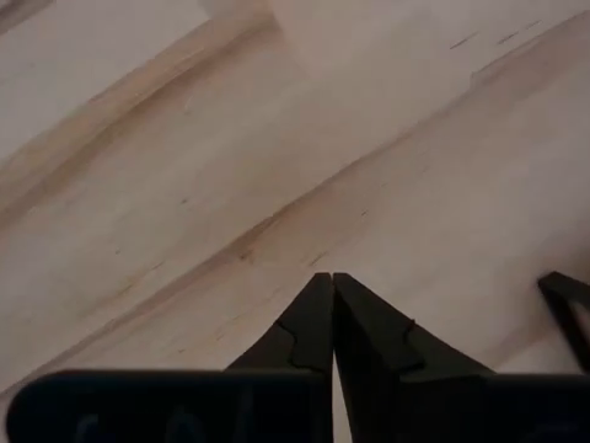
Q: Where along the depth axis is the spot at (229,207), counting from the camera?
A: 19.9 centimeters
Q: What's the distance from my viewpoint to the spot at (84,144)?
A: 19.0 centimeters
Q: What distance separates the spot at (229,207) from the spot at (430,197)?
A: 10.4 centimeters
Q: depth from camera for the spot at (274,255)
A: 20.4 centimeters
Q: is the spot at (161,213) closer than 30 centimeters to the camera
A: yes
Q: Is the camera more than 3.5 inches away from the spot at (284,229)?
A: yes
